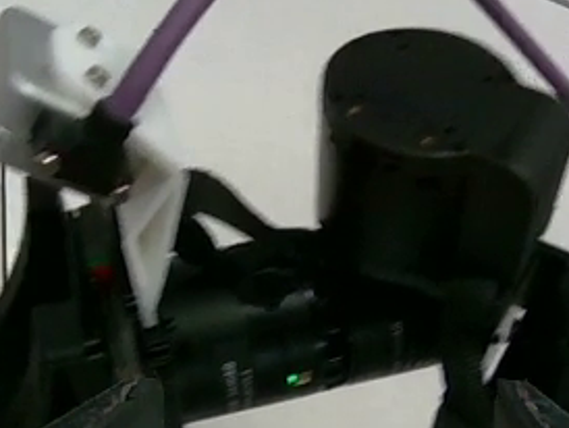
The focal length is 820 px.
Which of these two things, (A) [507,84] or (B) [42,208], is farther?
(B) [42,208]

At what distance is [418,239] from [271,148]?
0.363 meters

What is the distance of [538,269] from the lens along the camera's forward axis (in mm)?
278

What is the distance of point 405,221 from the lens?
0.227 meters

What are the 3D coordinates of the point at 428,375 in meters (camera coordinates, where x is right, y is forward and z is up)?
(0.107, 0.587, -0.118)

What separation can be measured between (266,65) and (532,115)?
41.3 centimetres

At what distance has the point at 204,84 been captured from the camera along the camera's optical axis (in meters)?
0.580

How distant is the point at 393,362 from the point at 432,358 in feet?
0.053

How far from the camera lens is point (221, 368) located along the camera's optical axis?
0.834 feet

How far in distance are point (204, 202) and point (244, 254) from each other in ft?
0.071

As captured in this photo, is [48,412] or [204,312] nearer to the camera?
[48,412]

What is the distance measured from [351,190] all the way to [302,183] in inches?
14.30

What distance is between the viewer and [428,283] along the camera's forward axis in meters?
0.247

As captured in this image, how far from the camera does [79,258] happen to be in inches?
9.55

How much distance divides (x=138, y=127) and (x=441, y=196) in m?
0.081

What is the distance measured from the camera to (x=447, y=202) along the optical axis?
0.728ft

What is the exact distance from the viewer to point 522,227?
0.720 feet

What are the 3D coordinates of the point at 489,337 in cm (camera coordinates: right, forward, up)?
(6.3, 24.6, -3.8)

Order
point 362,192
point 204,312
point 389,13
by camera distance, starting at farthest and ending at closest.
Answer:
point 389,13 > point 204,312 > point 362,192

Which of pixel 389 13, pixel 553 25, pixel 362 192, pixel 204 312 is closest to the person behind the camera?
pixel 362 192

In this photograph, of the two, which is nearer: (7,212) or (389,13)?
(7,212)

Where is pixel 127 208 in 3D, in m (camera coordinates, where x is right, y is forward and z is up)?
(-0.042, 0.228, 0.001)

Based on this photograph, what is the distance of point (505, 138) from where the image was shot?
212 mm
